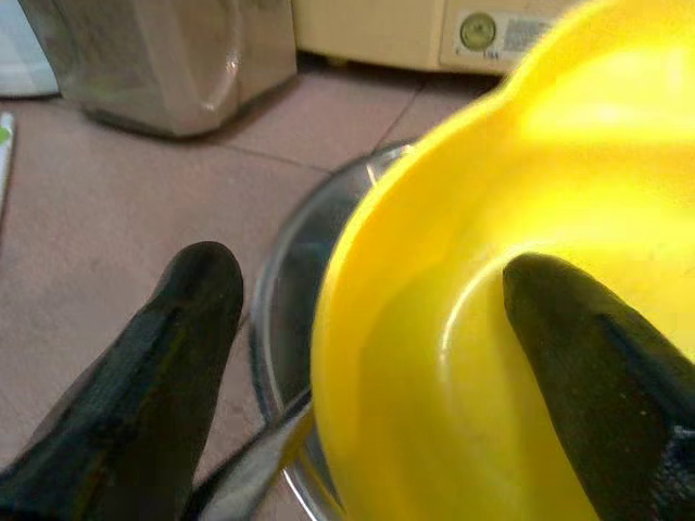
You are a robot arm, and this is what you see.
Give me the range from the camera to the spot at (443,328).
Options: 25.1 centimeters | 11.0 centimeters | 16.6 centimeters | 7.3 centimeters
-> 11.0 centimeters
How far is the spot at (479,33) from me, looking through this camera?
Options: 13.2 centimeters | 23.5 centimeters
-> 23.5 centimeters
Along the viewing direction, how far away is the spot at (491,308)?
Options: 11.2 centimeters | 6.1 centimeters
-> 11.2 centimeters
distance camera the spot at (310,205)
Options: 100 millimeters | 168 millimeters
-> 168 millimeters
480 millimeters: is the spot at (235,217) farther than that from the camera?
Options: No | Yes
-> No
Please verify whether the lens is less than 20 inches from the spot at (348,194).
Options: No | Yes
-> Yes
